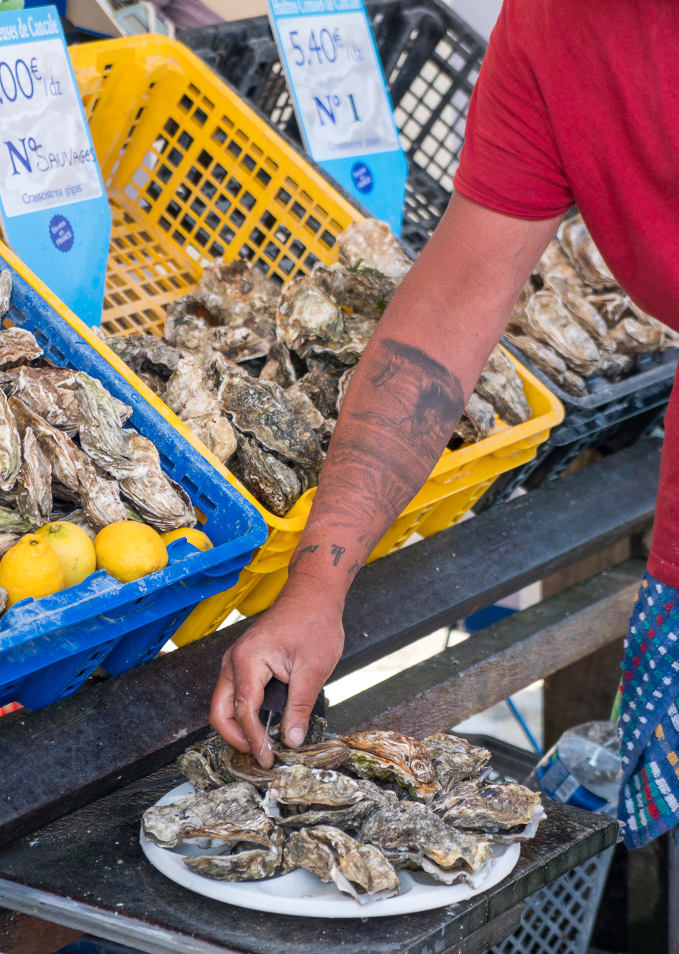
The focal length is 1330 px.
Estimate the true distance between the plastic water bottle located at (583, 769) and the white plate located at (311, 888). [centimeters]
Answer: 66.6 centimeters
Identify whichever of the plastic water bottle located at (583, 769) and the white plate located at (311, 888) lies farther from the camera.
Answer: the plastic water bottle
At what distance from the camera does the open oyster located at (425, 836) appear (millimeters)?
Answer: 1001 millimeters
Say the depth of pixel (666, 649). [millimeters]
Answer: 1228 millimeters
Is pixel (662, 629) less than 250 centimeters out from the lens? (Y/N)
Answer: Y
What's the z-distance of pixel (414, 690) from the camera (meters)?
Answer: 1.350 meters
